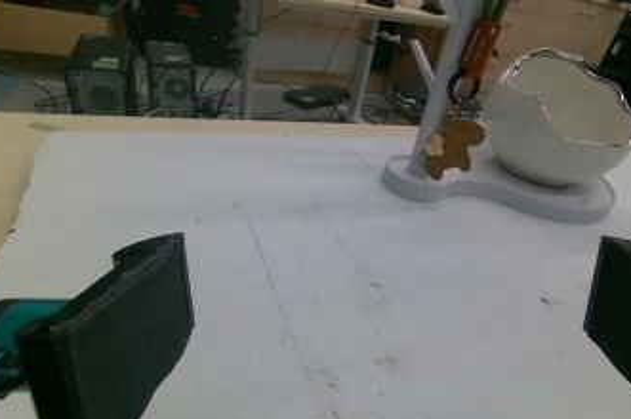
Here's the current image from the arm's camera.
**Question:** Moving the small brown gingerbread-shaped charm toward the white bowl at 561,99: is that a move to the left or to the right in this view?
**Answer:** Right.

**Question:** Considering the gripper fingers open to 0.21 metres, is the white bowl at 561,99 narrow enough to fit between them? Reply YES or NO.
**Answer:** YES.

